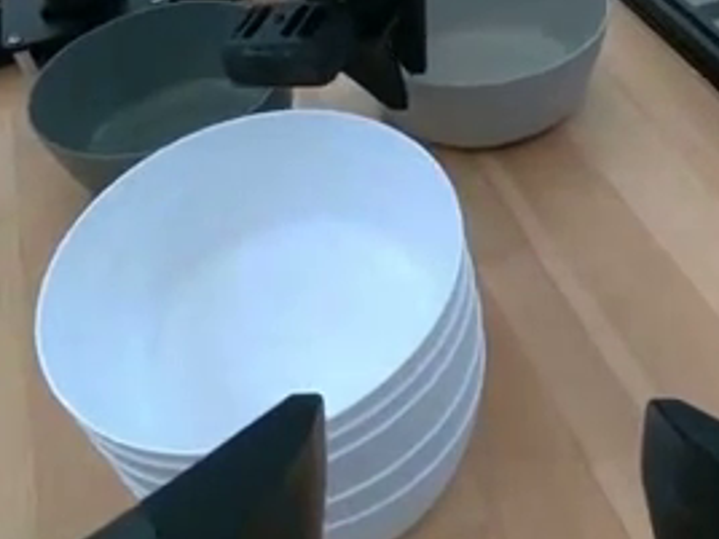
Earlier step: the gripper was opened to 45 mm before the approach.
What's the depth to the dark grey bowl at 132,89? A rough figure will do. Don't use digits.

fifty-nine centimetres

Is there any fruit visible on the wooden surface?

No, there is no fruit visible on the surface.

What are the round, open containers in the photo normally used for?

Holding or serving food

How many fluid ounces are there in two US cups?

There are 16 fluid ounces in two US cups.

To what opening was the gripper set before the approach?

The gripper was opened to 45 mm.

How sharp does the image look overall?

Slightly soft and blurry

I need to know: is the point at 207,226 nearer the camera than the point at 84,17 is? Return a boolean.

true

